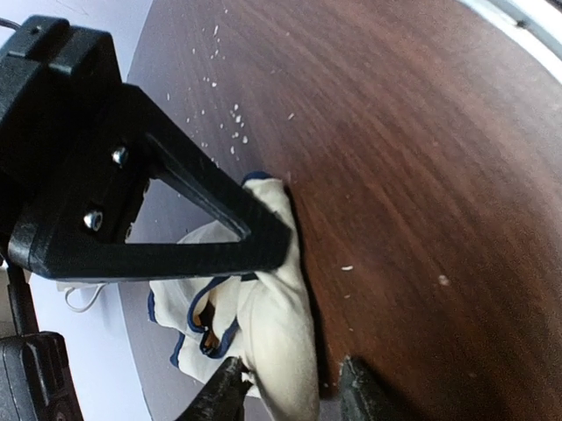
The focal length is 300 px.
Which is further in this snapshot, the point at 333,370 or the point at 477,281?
the point at 333,370

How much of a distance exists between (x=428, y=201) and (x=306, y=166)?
0.164 ft

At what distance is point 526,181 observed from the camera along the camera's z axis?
0.05 metres

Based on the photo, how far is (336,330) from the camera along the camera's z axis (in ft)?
0.33

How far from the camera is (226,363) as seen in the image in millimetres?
85

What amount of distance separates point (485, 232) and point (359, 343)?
0.180 feet

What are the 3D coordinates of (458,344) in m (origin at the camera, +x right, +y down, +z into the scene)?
(0.046, 0.034, 0.066)

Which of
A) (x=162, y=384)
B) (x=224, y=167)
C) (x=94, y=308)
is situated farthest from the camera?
(x=94, y=308)

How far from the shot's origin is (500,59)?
0.05 meters

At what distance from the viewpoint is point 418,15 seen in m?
0.07

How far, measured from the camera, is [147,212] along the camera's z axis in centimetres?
31.5

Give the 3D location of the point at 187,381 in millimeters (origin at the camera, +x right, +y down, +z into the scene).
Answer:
(-95, 152, 238)

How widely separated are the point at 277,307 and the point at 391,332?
40mm

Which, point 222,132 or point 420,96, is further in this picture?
point 222,132

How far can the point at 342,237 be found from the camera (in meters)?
0.10

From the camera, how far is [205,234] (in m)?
0.15

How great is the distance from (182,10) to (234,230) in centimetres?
28.8
